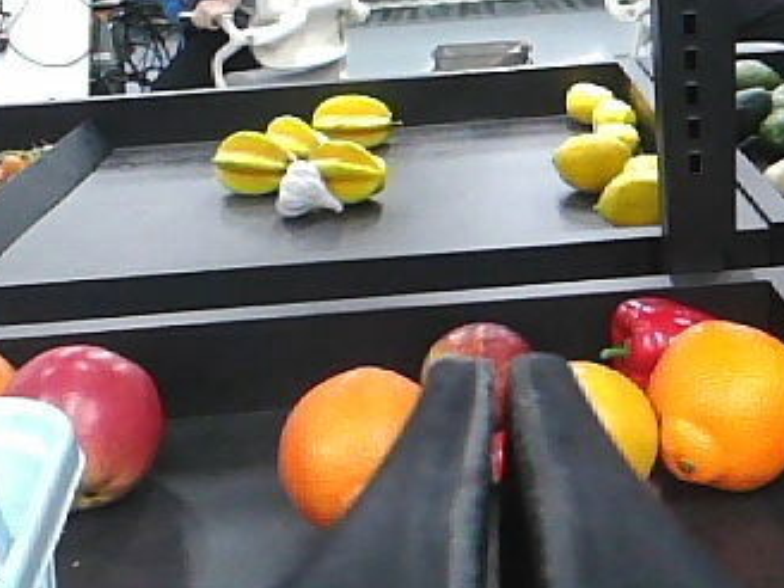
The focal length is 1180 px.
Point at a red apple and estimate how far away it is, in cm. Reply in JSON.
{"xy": [111, 402], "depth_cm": 71.4}
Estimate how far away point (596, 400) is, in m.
0.67
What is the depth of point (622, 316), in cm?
81.1
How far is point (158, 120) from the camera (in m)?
1.63
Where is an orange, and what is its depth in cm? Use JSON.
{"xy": [727, 388], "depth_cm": 67.4}
